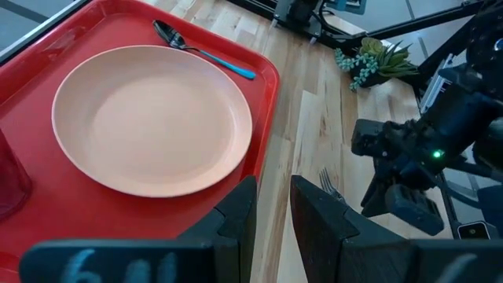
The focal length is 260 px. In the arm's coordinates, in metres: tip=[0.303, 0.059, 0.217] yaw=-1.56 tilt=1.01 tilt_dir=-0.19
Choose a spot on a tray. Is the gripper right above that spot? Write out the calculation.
Tray: at (259, 126)
Going straight down, the gripper lands at: (202, 276)
Offset right in the image ≈ 0.067 m
Offset up in the image ≈ 0.230 m
Image right, in the arm's axes = (cos(yaw), sin(yaw)) = (cos(-1.56), sin(-1.56)) = (0.011, -1.000)
Image up, in the arm's axes = (-sin(yaw), cos(yaw)) = (1.000, 0.011)
Move = offset right * image right + offset up * image up = 0.067 * (0.011, -1.000) + 0.230 * (1.000, 0.011) = (0.231, -0.064) m
Goal = tip + move = (0.303, 0.059) + (0.231, -0.064) = (0.534, -0.005) m
Distance to move = sqrt(0.231^2 + (-0.064)^2) = 0.240 m
Lined up (within 0.02 m)? 0.240 >= 0.02, so no
